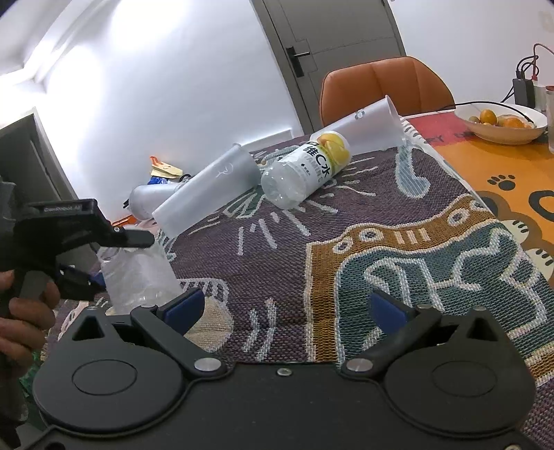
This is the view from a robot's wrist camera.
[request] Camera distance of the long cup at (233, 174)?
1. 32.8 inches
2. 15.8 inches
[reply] 2. 15.8 inches
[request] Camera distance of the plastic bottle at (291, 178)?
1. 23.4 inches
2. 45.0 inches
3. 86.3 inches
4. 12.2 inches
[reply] 4. 12.2 inches
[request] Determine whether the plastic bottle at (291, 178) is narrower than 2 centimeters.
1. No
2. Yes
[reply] 1. No
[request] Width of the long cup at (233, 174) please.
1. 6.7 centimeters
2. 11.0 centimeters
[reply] 1. 6.7 centimeters
